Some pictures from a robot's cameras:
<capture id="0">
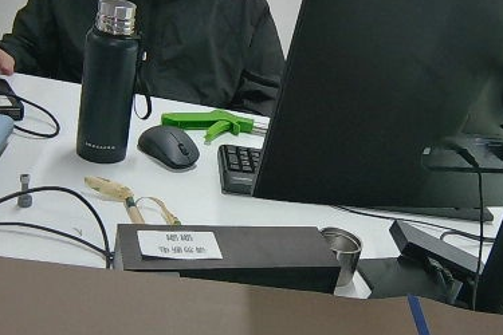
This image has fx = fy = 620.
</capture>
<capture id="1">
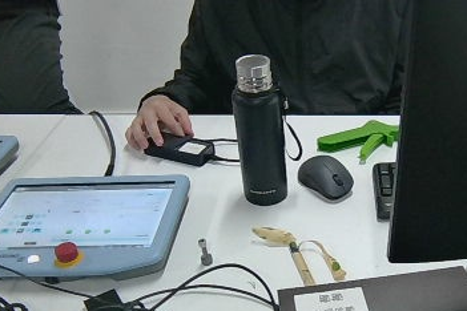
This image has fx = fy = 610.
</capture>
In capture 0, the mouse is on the left.
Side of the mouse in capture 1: right.
